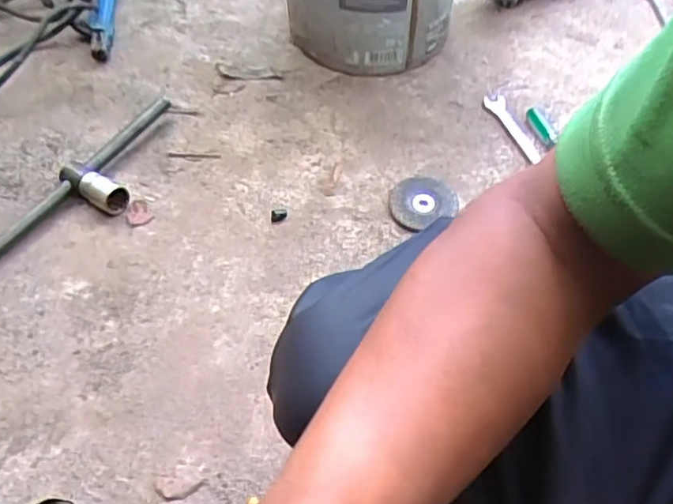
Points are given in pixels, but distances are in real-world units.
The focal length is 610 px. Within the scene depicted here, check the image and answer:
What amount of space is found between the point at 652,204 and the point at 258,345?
593mm

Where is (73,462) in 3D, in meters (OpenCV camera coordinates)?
(-0.289, 0.234, 0.666)

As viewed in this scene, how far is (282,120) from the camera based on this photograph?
0.997 m

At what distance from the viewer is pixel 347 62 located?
3.485 ft

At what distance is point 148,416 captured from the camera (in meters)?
0.697

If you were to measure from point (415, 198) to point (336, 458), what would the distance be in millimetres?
692

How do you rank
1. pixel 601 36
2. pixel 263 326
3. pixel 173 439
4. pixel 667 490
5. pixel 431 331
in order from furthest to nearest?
1. pixel 601 36
2. pixel 263 326
3. pixel 173 439
4. pixel 667 490
5. pixel 431 331

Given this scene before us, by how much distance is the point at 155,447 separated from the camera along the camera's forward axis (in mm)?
672

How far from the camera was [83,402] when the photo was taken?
710 mm

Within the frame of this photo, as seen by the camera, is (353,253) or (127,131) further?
(127,131)

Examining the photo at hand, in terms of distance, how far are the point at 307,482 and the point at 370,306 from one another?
144 mm

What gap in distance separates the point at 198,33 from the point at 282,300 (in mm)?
560

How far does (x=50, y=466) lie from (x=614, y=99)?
66.6 centimetres

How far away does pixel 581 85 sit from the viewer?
1027 mm

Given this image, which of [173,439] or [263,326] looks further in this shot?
[263,326]

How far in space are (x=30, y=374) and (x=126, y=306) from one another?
0.136 metres

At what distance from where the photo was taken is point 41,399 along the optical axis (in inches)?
28.02

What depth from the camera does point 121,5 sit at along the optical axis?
119.2 cm

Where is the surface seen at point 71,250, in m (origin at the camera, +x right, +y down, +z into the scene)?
(-0.355, 0.003, 0.854)

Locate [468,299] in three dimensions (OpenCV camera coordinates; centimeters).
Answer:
(5.5, 2.0, 24.8)

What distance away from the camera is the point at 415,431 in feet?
0.738

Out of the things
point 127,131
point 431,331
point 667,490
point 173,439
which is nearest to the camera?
point 431,331

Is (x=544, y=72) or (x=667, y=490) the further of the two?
(x=544, y=72)
